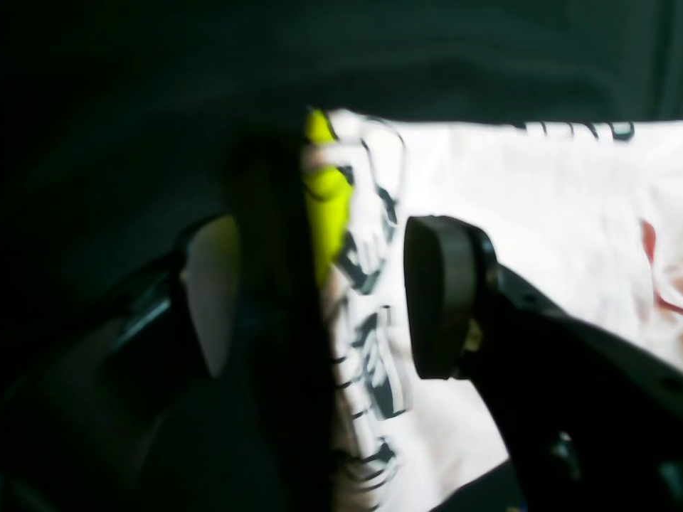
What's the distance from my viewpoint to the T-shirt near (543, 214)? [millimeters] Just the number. 263
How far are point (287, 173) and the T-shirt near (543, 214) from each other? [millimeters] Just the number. 174
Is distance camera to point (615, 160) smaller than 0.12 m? No.
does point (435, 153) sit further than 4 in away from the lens Yes.
